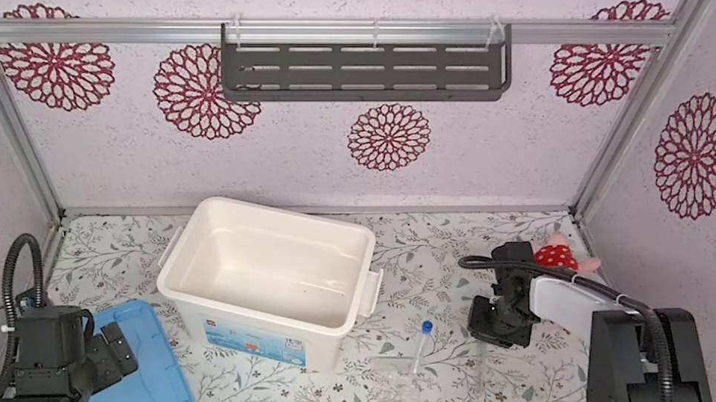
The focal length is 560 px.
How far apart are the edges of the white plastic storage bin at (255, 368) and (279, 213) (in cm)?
28.0
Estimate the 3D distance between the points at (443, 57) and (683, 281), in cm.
57.4
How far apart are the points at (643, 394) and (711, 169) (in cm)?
58.5
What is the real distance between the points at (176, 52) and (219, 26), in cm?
12.1
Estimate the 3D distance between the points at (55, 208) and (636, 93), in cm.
121.5
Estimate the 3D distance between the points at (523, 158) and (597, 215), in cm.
23.5
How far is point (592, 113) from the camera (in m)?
1.102
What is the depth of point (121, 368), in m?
0.707
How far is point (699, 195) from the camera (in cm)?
93.5
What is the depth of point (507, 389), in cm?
96.6
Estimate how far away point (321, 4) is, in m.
0.930
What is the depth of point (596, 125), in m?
1.133
